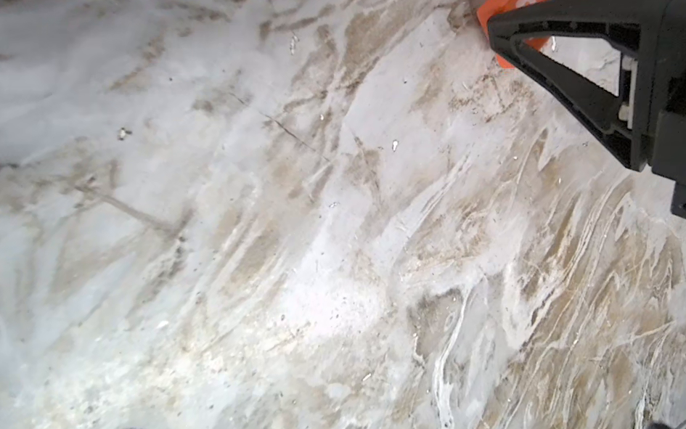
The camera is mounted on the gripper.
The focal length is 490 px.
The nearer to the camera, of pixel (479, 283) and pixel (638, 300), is pixel (479, 283).
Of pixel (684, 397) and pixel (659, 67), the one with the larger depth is pixel (684, 397).
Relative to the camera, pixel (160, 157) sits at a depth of 17 cm.
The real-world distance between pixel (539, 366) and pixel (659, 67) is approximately 20 cm.
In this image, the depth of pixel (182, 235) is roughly 18 cm.
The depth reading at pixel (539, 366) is 29 cm.
